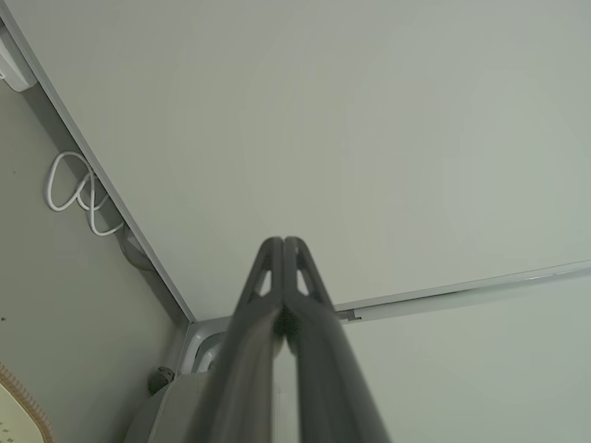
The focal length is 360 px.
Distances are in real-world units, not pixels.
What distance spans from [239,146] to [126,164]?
235 millimetres

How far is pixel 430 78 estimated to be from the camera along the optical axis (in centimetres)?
62.0

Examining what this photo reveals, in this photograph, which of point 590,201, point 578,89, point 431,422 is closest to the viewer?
point 578,89

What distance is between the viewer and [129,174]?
0.734 metres

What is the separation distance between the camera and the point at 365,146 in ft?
2.264

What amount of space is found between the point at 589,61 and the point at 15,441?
989 millimetres

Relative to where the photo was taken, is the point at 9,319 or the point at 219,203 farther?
the point at 219,203

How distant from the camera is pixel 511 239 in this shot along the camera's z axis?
0.795 m

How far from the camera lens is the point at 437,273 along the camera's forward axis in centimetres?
85.4

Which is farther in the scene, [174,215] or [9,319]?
[174,215]

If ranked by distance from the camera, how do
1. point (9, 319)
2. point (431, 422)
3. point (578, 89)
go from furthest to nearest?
point (431, 422) → point (578, 89) → point (9, 319)

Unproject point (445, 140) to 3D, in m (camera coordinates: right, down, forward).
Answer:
(0.282, -0.153, 0.679)

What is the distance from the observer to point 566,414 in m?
1.106

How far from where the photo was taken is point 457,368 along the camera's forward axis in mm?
1020

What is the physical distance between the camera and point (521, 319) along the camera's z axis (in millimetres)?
910

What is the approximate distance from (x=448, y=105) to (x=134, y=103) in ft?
1.857

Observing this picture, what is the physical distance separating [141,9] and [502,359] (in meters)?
1.169

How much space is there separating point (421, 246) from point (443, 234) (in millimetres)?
55

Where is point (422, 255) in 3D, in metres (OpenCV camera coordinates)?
(0.292, 0.078, 0.828)

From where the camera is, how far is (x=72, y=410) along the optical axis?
24.38 inches

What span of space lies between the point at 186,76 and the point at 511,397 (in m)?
1.235

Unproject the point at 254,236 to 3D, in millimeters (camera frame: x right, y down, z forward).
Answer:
(-91, 33, 807)

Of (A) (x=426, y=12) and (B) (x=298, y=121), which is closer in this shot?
(A) (x=426, y=12)
